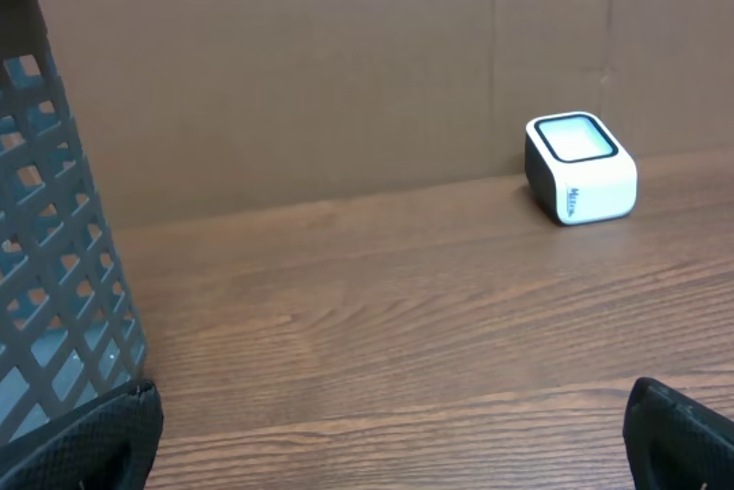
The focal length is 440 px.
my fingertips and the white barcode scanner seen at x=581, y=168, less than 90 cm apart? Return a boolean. True
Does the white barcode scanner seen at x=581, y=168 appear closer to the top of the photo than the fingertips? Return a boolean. True
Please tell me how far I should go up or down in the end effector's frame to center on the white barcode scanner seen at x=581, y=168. Down 5.8 cm
